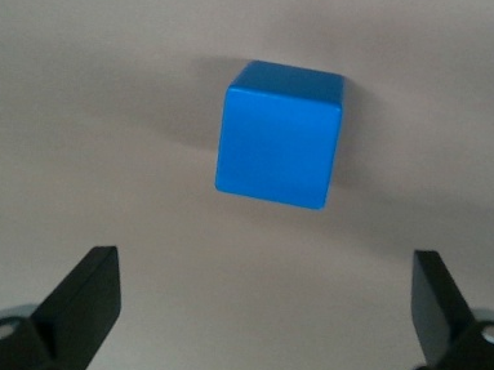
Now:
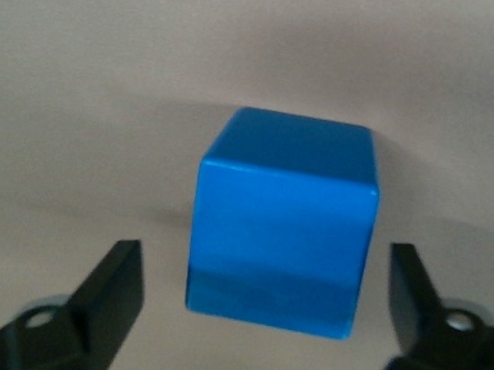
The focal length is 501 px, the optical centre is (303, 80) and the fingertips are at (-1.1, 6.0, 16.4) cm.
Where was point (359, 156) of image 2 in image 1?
[332, 90]
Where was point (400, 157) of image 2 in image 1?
[366, 97]
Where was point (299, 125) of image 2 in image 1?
[293, 72]
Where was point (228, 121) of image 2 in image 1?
[244, 68]
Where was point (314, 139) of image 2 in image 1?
[302, 80]
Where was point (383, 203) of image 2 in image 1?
[348, 121]
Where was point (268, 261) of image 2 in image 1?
[270, 155]
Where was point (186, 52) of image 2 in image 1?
[213, 21]
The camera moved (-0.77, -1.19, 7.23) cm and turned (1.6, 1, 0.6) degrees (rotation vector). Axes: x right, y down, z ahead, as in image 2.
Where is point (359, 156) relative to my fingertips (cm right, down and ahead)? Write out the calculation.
In image 1: (332, 90)
Lens distortion: small
Without the rotation = (332, 90) rotated by (-1.6, -1, -0.6) degrees = (323, 104)
Disparity in y = 104 − 156 = -52 px
Pixels from centre = 104 − 80 = 24 px
Depth = (focal length × move down − pixels from centre × move ahead) / disparity = (501 × (-1.19) − 24 × 7.23) / (-52) = (-596.19 − 173.52) / (-52) = -769.71 / (-52) = 14.8 cm
Right of the camera = (x − centre x) × depth / focal length = (359 − 303) × 14.8 / 501 = 1.7 cm
Down from the camera = (y − centre y) × depth / focal length = (156 − 80) × 14.8 / 501 = 2.2 cm
From the fingertips = (right, down, depth) − fingertips = (1.7, 2.2, 14.8) − (-1.1, 6.0, 16.4) = (2.8, -3.8, -1.6) cm
Would the fingertips close on that exact spot? no
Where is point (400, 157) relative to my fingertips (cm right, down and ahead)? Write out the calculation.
In image 1: (366, 97)
Lens distortion: small
Without the rotation = (366, 97) rotated by (-1.6, -1, -0.6) degrees = (357, 110)
Disparity in y = 110 − 157 = -47 px
Pixels from centre = 110 − 80 = 30 px
Depth = (focal length × move down − pixels from centre × move ahead) / disparity = (501 × (-1.19) − 30 × 7.23) / (-47) = (-596.19 − 216.9) / (-47) = -813.09 / (-47) = 17.3 cm
Right of the camera = (x − centre x) × depth / focal length = (400 − 303) × 17.3 / 501 = 3.3 cm
Down from the camera = (y − centre y) × depth / focal length = (157 − 80) × 17.3 / 501 = 2.7 cm
From the fingertips = (right, down, depth) − fingertips = (3.3, 2.7, 17.3) − (-1.1, 6.0, 16.4) = (4.4, -3.3, 0.9) cm
Would the fingertips close on that exact spot? no
